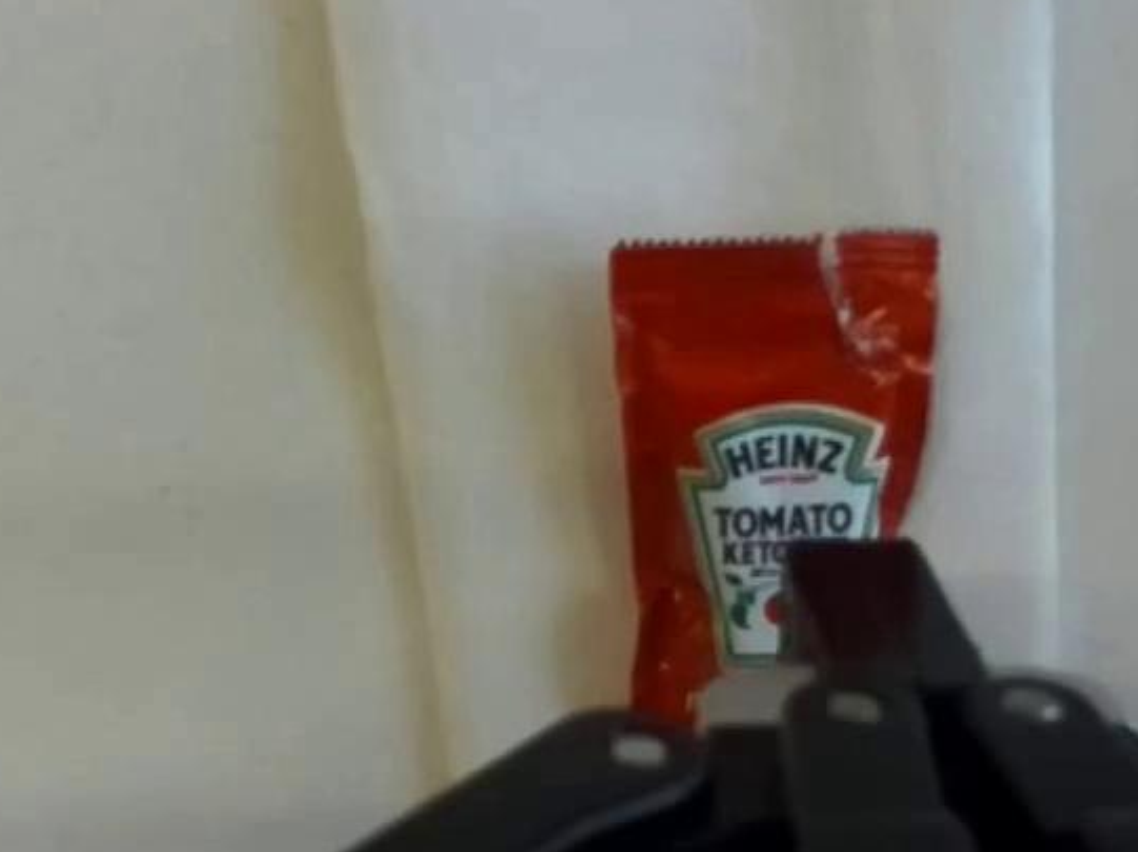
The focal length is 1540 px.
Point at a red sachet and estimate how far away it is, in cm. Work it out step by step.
Location: (756, 381)
Endpoints: (625, 483), (919, 468)
Size in the image = √((919 − 625)² + (483 − 468)²) = 294 px
Physical size ≈ 3.6 cm
Distance = focal length × physical size ÷ size in the image = 1540 × 3.6 ÷ 294 = 18.9 cm
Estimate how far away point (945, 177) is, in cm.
18.2
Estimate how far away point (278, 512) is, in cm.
19.9
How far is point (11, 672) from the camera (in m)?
0.207
